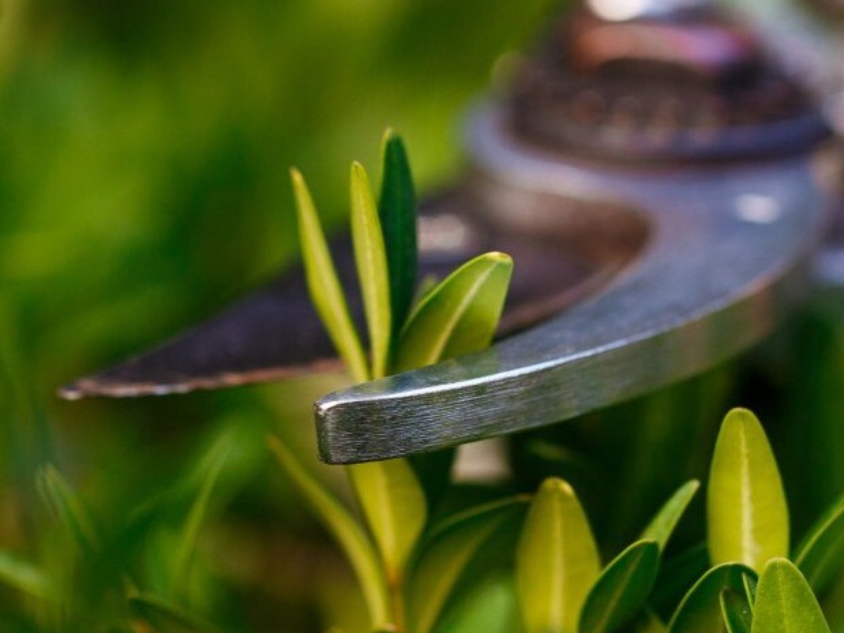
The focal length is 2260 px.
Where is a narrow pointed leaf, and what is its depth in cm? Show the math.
Pixel: (370, 266)
Opposite edges: (356, 163), (383, 375)
Size in pixels = sqrt((383 - 356)**2 + (375 - 163)**2) = 214 px
Physical size ~ 1.6 cm
Depth = focal length * physical size / size in pixels = 2260 * 1.6 / 214 = 16.9 cm
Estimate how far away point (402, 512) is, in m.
0.17
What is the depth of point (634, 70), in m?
0.22
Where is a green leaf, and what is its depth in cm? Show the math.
Pixel: (400, 231)
Opposite edges: (394, 133), (397, 348)
Size in pixels = sqrt((397 - 394)**2 + (348 - 133)**2) = 215 px
Physical size ~ 1.6 cm
Depth = focal length * physical size / size in pixels = 2260 * 1.6 / 215 = 16.8 cm
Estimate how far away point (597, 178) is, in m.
0.22
